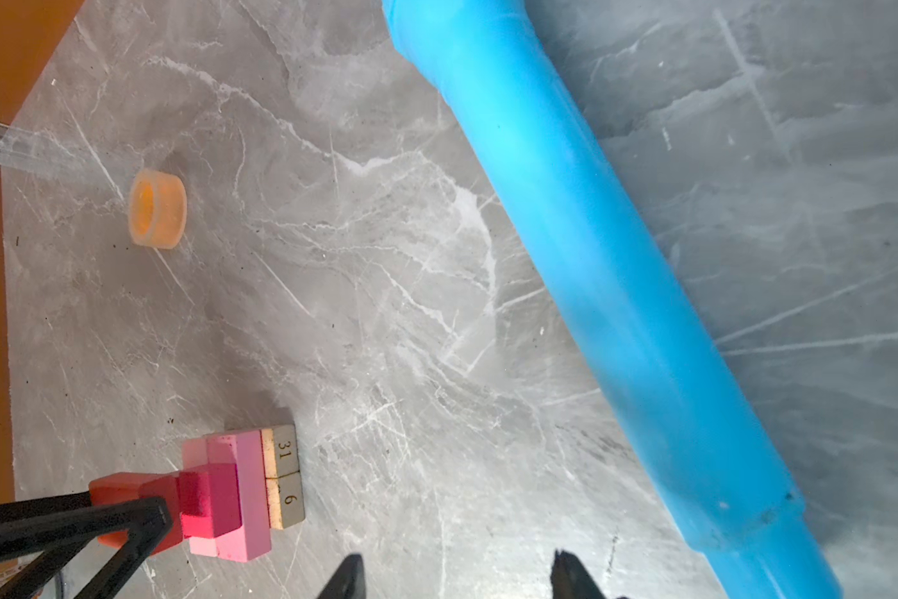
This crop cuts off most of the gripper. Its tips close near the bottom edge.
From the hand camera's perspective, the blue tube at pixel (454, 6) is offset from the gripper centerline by 0.111 m up.
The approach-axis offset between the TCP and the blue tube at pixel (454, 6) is 0.101 m.
